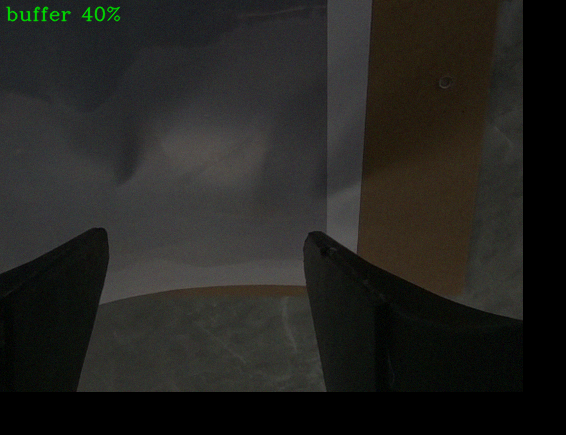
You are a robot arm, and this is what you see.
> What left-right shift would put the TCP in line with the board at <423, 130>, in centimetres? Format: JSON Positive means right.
{"right_cm": 7.3}
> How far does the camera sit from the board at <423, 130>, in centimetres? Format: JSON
{"result_cm": 13.9}
